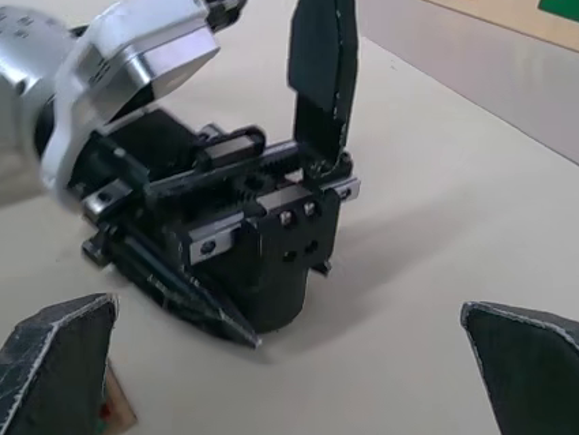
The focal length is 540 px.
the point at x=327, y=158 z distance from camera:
19 cm
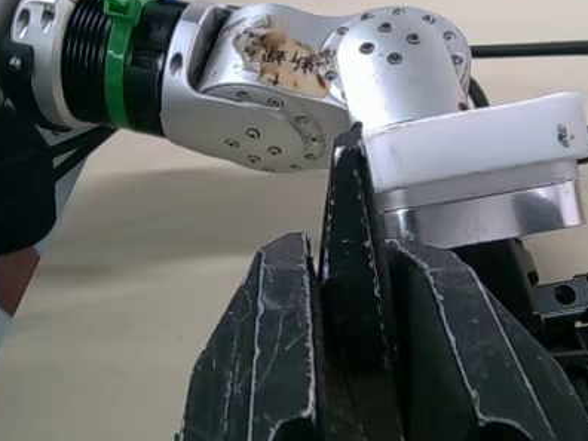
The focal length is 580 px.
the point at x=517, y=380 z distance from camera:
6 cm
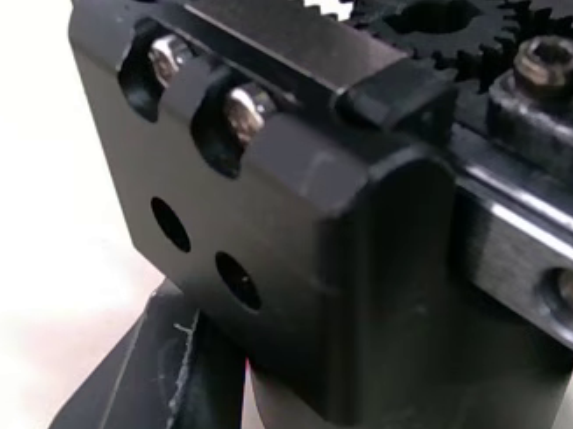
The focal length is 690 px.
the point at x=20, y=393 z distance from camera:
10 cm
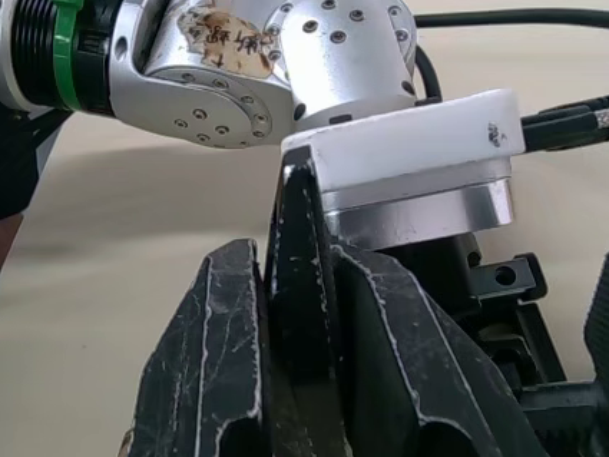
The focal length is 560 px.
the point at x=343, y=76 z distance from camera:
18 cm
